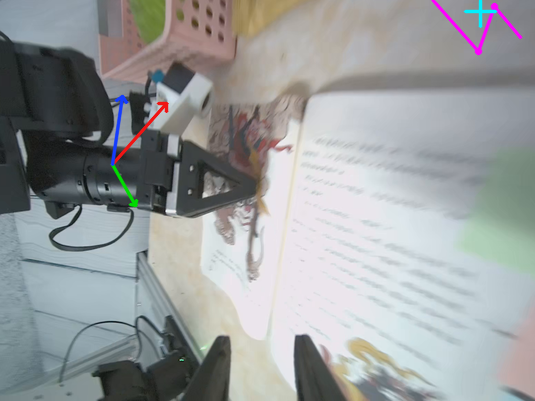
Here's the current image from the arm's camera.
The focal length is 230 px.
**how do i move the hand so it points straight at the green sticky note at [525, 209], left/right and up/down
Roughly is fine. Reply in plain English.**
13cm to the right and 4cm up to line up with the green sticky note at [525, 209].

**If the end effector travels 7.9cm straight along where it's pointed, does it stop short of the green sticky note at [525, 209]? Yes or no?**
No

